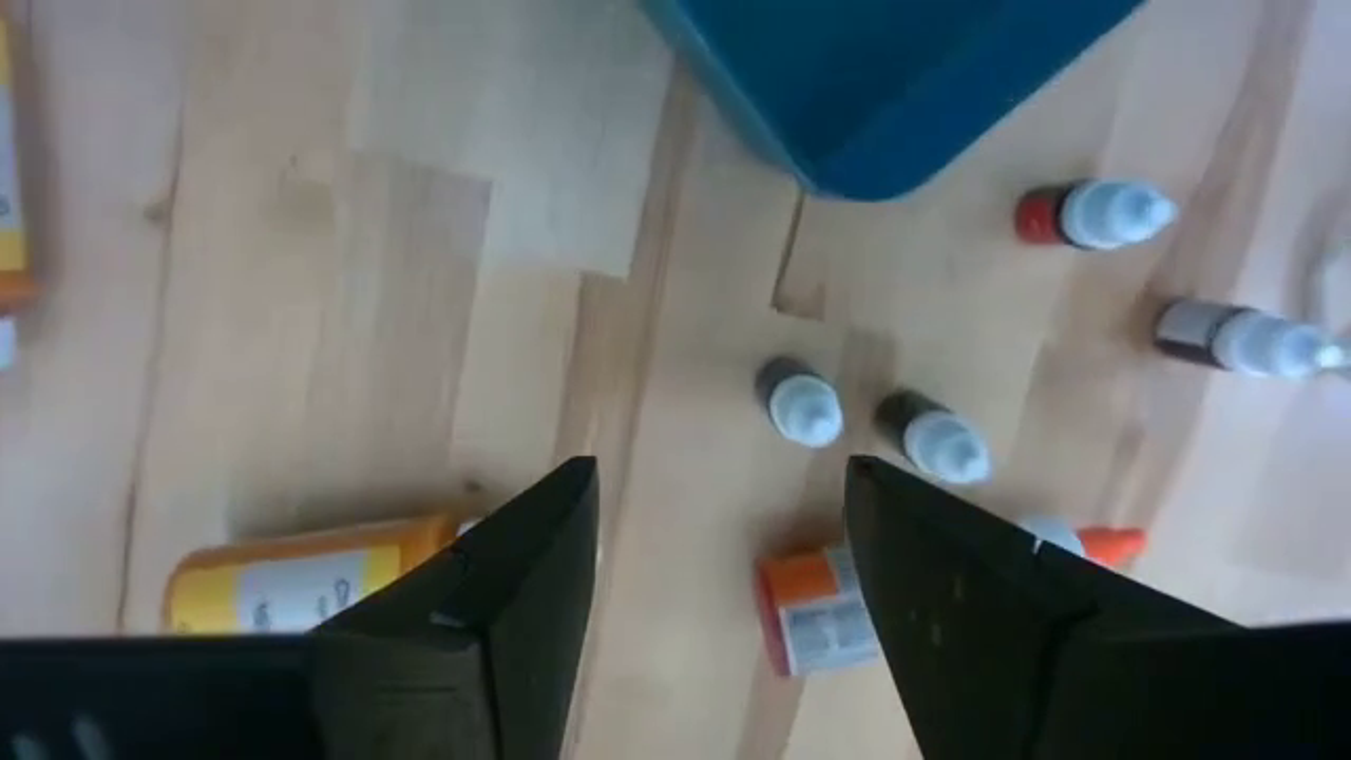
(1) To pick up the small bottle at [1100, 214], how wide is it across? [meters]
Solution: Approx. 0.018 m.
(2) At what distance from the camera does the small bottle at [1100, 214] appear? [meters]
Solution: Approx. 0.171 m.
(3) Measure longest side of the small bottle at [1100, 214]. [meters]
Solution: Approx. 0.044 m.
